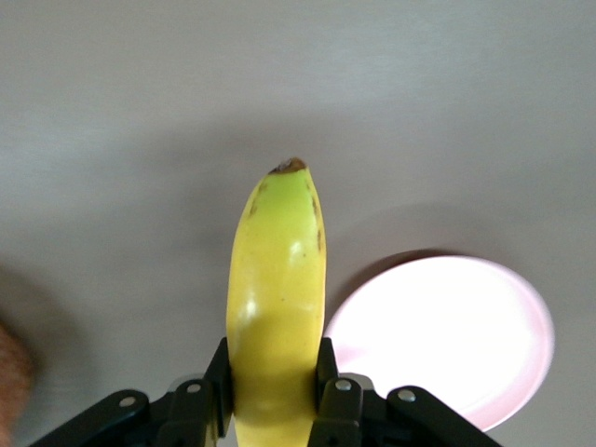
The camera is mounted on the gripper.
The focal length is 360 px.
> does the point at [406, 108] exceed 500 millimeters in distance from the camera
No.
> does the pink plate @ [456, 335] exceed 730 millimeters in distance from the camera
No.
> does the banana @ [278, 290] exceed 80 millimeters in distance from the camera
Yes.
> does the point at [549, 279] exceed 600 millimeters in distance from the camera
No.
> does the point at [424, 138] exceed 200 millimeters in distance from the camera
Yes.
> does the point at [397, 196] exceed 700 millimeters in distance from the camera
No.
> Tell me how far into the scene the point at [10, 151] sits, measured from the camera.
Around 293 millimeters.
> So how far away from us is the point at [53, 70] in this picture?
Around 273 millimeters.
